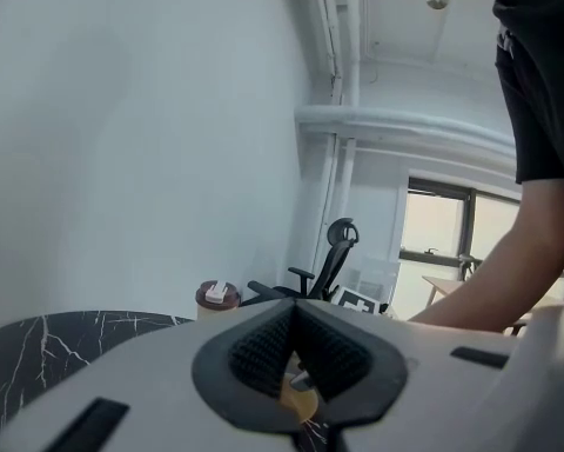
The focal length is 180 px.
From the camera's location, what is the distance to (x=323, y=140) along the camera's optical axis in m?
1.850

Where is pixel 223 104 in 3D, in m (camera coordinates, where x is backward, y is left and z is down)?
(-0.707, 0.281, -0.565)

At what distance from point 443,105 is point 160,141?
249.9 centimetres

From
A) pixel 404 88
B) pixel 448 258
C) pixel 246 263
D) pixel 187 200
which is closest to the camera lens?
pixel 187 200

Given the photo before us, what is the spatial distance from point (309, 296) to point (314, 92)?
210.3 centimetres

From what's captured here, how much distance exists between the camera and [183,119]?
1.828 ft

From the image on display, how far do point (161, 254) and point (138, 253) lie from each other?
97mm

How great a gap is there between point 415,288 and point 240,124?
2.499 metres

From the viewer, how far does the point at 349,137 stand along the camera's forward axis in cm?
152.3

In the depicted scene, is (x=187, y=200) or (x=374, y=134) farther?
(x=374, y=134)

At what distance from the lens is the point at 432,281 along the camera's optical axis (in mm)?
1315

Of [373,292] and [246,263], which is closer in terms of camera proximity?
[246,263]

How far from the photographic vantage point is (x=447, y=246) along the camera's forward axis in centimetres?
167.1

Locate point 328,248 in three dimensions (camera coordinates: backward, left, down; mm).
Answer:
(-1698, -453, 229)

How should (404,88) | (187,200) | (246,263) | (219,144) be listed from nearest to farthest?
(187,200) → (219,144) → (246,263) → (404,88)

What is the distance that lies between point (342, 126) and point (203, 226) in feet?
4.772

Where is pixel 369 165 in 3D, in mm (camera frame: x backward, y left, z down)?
(-1723, -950, -655)

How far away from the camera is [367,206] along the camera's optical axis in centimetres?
175.7

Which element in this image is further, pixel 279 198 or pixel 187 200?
pixel 279 198

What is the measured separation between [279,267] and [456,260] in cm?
220.2

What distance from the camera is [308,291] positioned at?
166.6 centimetres

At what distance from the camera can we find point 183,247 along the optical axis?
0.701 metres

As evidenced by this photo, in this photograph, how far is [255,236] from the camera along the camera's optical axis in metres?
1.249
